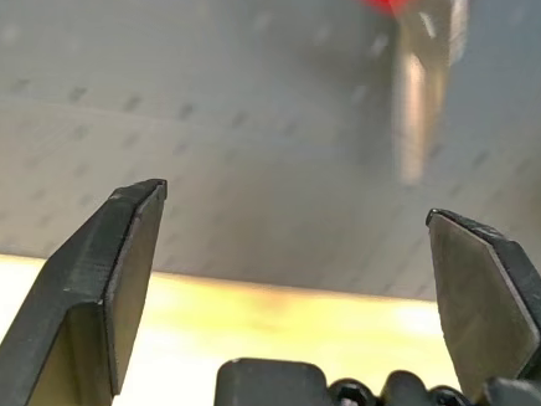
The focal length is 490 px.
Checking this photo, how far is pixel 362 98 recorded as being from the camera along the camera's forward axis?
20.9 cm

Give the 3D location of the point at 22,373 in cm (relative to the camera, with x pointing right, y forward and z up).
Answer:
(-3.4, 6.7, -2.3)

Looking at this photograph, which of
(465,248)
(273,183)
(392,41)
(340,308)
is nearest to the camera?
(465,248)

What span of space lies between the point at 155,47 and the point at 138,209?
0.105m

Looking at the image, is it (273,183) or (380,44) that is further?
(273,183)

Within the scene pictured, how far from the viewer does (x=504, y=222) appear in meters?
0.278

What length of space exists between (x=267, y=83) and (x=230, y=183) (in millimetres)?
61

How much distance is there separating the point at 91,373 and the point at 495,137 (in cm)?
20.8

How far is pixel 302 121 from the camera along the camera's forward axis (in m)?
0.217

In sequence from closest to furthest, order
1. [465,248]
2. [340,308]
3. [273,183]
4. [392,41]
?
1. [465,248]
2. [392,41]
3. [273,183]
4. [340,308]

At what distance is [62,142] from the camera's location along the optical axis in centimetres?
22.0

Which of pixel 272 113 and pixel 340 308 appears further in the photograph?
pixel 340 308

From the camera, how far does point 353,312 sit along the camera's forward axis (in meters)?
0.315

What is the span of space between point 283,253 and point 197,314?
64 mm

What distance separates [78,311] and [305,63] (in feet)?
0.476

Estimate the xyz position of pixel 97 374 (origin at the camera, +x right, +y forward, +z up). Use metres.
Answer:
(-0.030, 0.086, -0.030)

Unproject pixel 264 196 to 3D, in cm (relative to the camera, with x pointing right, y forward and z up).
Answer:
(-0.3, 25.3, 0.3)

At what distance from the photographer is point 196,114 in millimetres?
212

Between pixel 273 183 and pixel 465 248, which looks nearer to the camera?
pixel 465 248

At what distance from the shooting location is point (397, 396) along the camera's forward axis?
0.202 feet

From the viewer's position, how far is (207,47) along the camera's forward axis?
18.8 centimetres

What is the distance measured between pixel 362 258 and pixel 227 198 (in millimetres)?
96

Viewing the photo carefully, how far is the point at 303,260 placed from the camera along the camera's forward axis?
0.969ft
